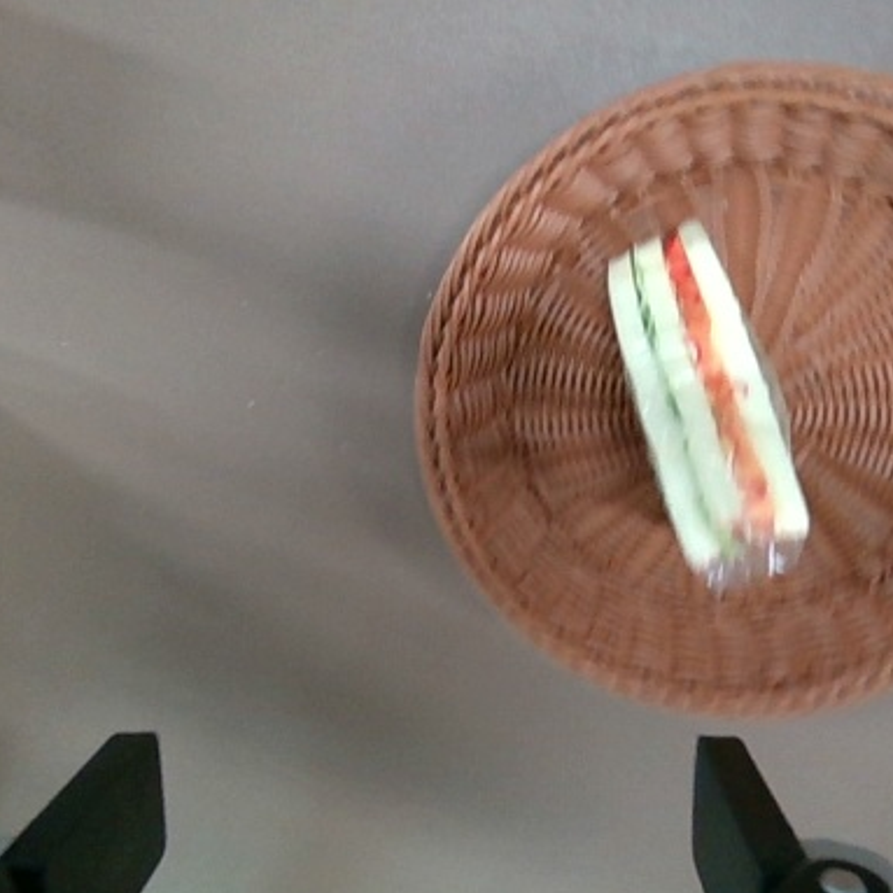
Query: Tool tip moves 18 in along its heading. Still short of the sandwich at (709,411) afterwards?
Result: no
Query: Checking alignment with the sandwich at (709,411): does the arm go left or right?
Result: Right, judging by the image.
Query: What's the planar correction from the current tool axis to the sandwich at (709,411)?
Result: Go 3.7 in right and 1.5 in up.
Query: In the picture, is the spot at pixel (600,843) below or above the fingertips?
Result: In the picture, the spot at pixel (600,843) is below the fingertips.
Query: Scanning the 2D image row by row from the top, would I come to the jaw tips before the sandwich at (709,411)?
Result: No.
